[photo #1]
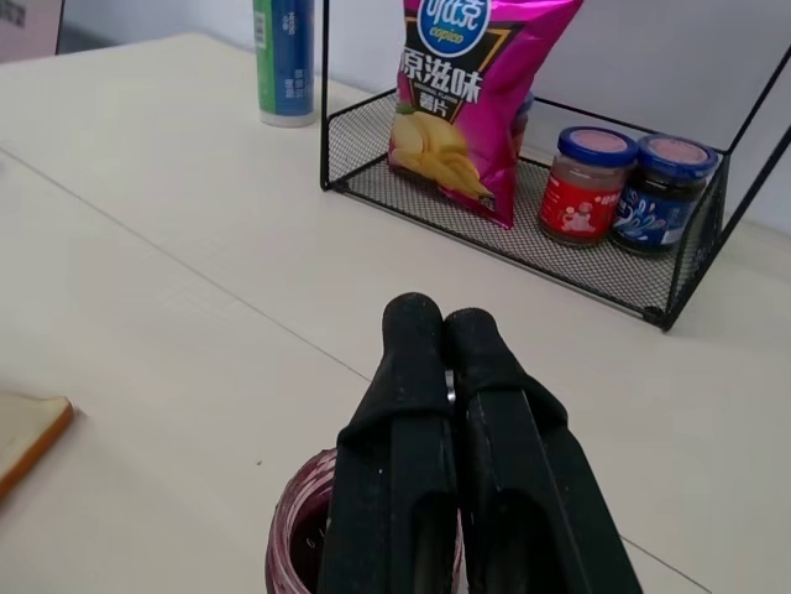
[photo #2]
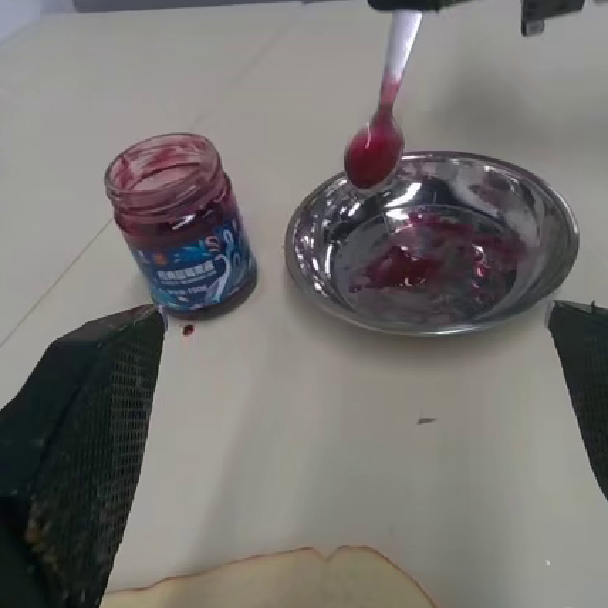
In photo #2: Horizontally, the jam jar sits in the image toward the left.
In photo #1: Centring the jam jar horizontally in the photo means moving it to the left.
